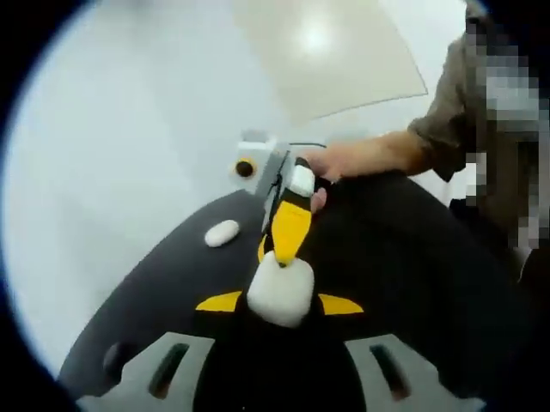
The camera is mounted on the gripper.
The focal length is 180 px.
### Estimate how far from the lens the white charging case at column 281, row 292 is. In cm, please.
around 10.2 centimetres

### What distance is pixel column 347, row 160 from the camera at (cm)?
around 26.6 centimetres

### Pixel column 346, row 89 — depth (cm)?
around 50.0 centimetres

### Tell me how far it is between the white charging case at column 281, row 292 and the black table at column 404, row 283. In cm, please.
around 8.8 centimetres

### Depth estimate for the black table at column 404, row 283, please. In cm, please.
around 10.0 centimetres

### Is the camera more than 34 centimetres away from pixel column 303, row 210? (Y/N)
N

